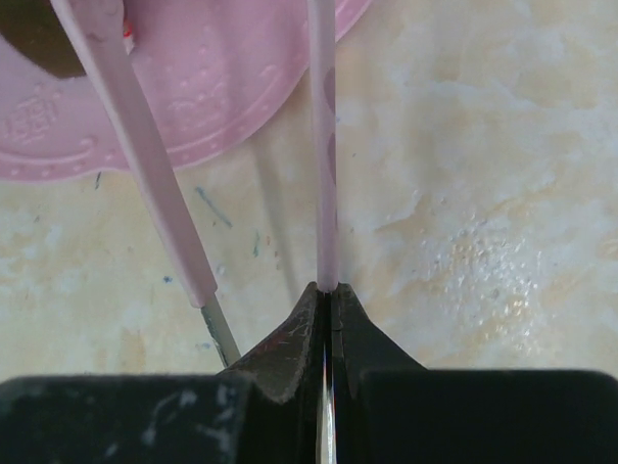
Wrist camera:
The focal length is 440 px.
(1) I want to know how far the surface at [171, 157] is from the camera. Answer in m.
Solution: 0.190 meters
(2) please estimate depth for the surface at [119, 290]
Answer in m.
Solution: 0.209 meters
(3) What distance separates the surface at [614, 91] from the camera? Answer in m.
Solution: 0.170 meters
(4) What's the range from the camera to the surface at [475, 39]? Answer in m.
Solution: 0.180 meters
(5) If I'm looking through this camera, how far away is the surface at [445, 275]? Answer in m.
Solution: 0.184 meters
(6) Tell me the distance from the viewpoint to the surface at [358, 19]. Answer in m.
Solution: 0.188 meters
